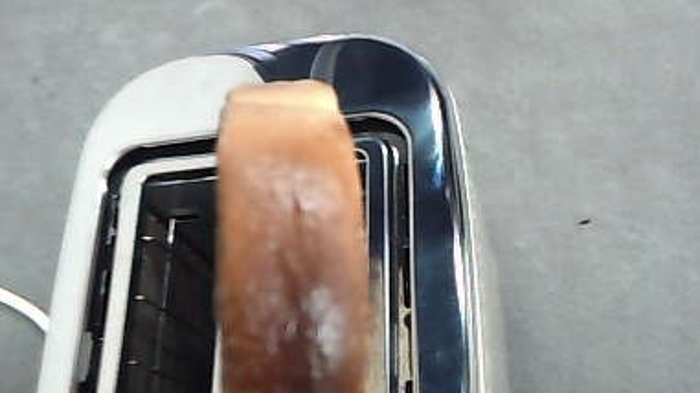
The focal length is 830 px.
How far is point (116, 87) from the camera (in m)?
0.587
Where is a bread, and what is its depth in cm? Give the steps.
Location: (291, 303)
Opposite edges: (217, 292), (368, 292)
Size in pixels = 368 − 217 = 151 px
Physical size ≈ 1.7 cm
Distance from the camera = focal length × physical size ÷ size in pixels = 830 × 1.7 ÷ 151 = 9.3 cm
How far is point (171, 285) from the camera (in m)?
0.339
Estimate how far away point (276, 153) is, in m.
0.100
